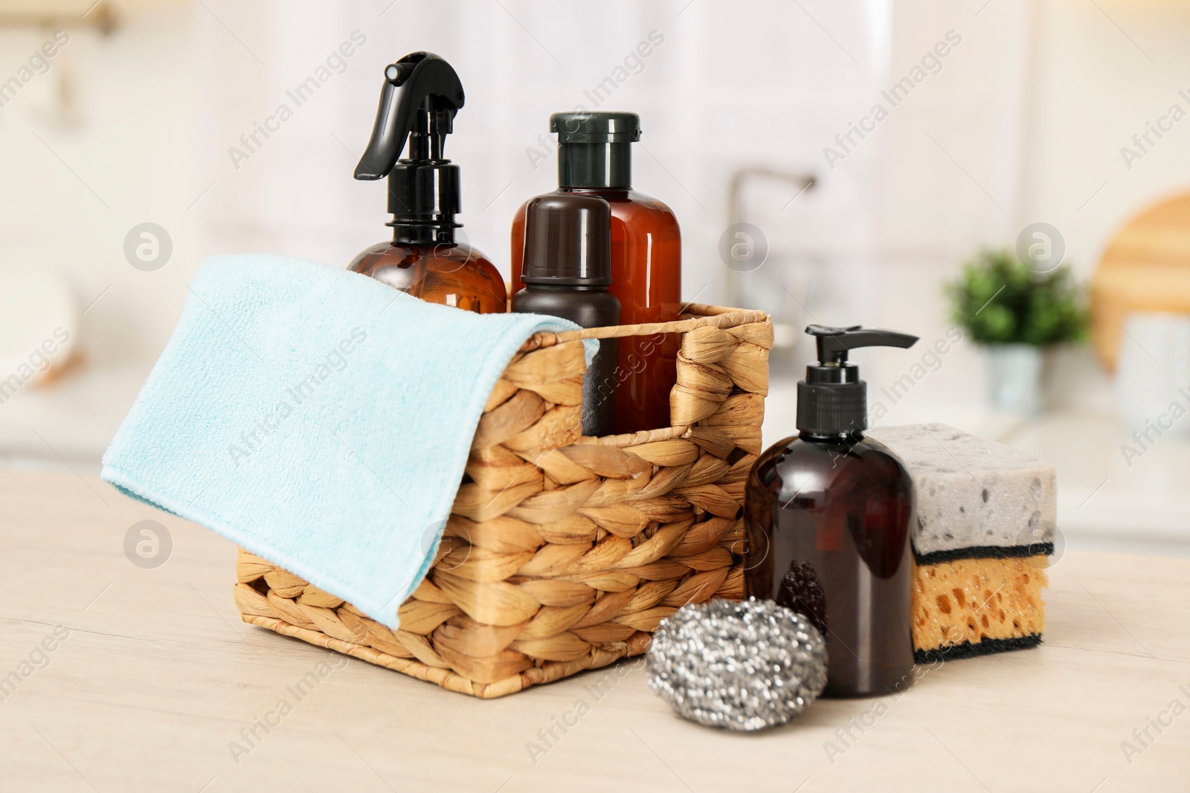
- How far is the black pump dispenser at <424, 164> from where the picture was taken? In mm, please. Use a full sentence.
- The black pump dispenser at <424, 164> sits 826 mm from the camera.
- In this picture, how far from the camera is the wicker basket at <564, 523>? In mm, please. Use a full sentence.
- The distance between the lens and the wicker basket at <564, 523> is 755 mm.
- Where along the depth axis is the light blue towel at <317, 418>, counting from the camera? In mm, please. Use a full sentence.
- The camera is separated from the light blue towel at <317, 418> by 761 mm.
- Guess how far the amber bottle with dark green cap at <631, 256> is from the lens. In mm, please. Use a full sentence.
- The estimated depth of the amber bottle with dark green cap at <631, 256> from the camera is 825 mm.
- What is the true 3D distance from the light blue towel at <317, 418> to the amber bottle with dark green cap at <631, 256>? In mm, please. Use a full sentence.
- The light blue towel at <317, 418> and the amber bottle with dark green cap at <631, 256> sit about 171 mm from each other.
